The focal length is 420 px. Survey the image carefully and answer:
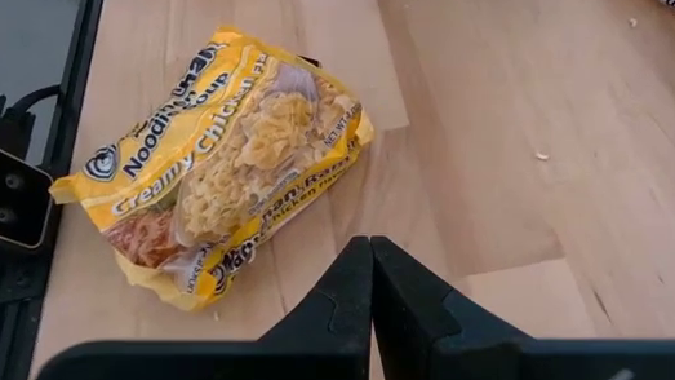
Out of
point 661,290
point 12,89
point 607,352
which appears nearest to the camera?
point 607,352

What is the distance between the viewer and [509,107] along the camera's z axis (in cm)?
20.5

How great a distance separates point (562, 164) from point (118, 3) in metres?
0.314

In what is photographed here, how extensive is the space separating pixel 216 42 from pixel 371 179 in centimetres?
11.2

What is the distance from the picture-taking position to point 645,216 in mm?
171

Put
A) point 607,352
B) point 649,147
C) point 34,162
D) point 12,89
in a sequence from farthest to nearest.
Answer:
point 12,89
point 34,162
point 649,147
point 607,352

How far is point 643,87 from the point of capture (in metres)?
0.196

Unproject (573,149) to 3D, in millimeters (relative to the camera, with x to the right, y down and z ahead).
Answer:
(107, -18, 189)

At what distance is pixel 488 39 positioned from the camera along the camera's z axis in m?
0.226

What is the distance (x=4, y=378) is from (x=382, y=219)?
0.623ft

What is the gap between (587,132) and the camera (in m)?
0.191

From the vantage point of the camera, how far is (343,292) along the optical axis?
7.4cm

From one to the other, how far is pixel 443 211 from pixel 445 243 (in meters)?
0.015

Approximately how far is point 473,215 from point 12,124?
0.241 meters

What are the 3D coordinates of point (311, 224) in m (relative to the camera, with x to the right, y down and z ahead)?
(-0.012, 0.016, 0.198)

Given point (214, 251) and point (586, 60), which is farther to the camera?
point (586, 60)

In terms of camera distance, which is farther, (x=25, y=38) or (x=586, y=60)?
(x=25, y=38)

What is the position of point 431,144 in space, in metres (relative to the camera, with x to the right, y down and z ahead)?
(0.046, -0.022, 0.204)

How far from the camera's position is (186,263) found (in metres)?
0.163

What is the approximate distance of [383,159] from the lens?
0.205 m

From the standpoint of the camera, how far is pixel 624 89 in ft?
0.647

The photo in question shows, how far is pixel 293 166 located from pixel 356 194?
0.042m

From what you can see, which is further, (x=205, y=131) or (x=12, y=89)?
(x=12, y=89)
